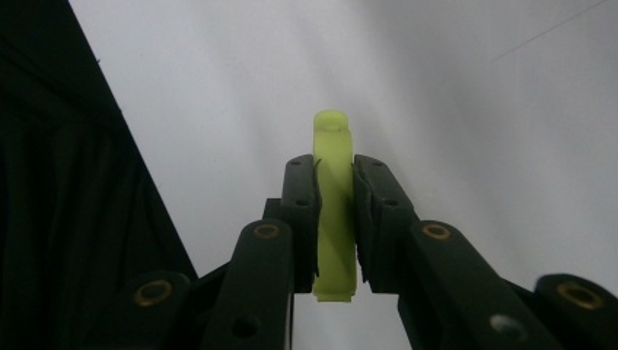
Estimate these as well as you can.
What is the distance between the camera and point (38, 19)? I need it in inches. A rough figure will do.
11
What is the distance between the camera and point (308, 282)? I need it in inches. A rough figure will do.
3
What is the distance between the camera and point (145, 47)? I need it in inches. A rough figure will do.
8
